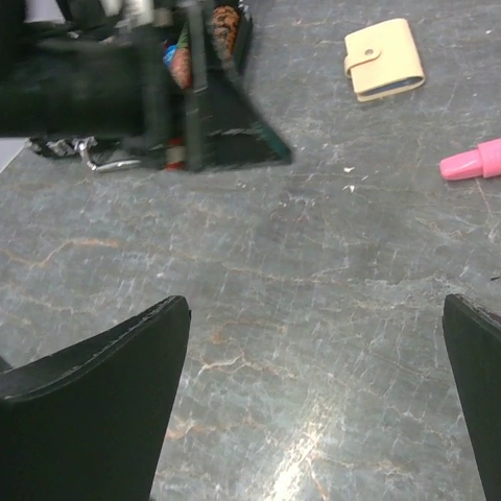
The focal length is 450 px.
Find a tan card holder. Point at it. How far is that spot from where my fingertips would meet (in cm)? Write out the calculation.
Where the fingertips would meet: at (315, 304), depth ≈ 14.9 cm
Tan card holder: at (384, 68), depth ≈ 50.1 cm
Ahead = object depth - fingertip depth = 50.1 - 14.9 = 35.2 cm
Right of the fingertips ≈ 7.4 cm
Down from the fingertips ≈ -22.2 cm
Straight-line distance = √(ahead² + right² + down²) = √(35.2² + 7.4² + (-22.2)²) = 42.3 cm
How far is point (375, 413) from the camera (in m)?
0.350
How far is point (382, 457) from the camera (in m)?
0.335
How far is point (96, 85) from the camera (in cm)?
25.1
